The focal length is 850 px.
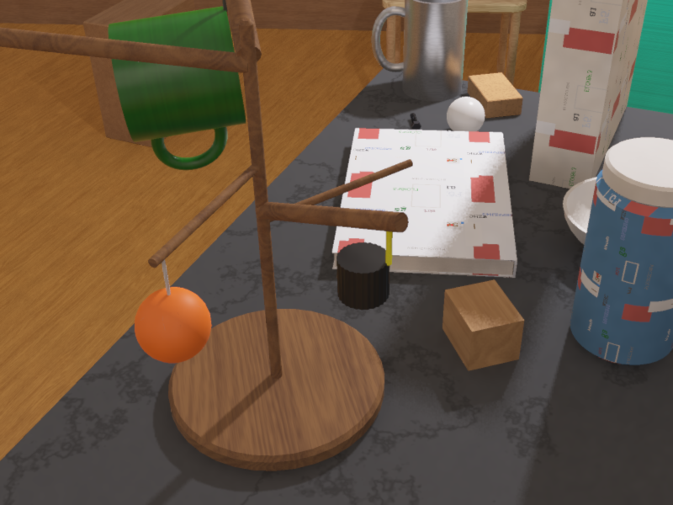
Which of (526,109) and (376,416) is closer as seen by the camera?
(376,416)

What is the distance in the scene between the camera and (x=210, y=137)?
2.871m

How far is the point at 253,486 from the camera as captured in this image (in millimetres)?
532

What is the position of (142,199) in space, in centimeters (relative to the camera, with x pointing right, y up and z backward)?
(-58.6, 16.2, -256.1)

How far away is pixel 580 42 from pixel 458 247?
20.9 centimetres

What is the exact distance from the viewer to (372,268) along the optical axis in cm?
44.8

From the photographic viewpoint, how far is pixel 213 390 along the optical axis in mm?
582

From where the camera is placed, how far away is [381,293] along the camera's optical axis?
1.503 feet

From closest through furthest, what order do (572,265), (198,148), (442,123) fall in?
1. (572,265)
2. (442,123)
3. (198,148)

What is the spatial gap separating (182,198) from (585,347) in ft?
6.757

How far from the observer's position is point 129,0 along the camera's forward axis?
9.168 feet

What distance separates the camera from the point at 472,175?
800 mm

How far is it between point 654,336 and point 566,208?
162mm

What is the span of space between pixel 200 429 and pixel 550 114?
43.6 centimetres

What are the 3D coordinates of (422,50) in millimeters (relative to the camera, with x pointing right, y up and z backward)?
(95, 224, -938)

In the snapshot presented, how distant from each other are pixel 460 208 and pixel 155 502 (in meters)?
0.375

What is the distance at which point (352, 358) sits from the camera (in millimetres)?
605

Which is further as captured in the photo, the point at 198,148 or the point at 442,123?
the point at 198,148

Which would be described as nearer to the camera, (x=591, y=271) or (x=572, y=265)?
(x=591, y=271)

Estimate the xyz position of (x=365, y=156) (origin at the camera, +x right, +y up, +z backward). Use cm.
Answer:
(2.9, 9.5, -83.5)

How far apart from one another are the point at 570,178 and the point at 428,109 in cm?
21.1

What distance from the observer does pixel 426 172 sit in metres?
0.806

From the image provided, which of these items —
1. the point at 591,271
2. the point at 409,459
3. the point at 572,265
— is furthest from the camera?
the point at 572,265
